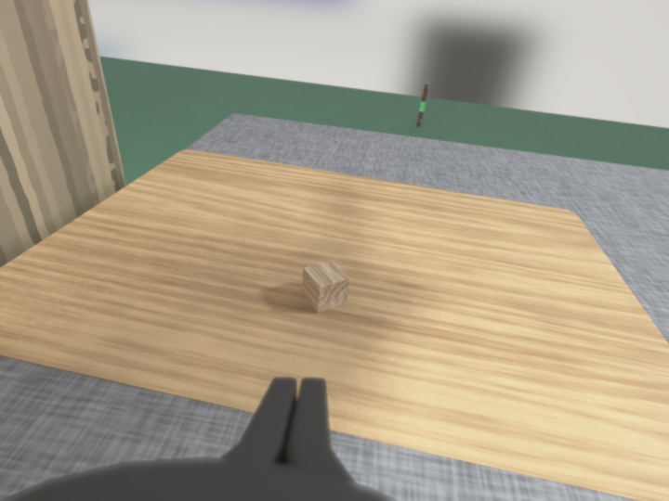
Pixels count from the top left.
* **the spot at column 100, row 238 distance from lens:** 383 mm
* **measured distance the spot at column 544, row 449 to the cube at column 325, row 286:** 177 mm
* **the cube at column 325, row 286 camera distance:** 312 mm
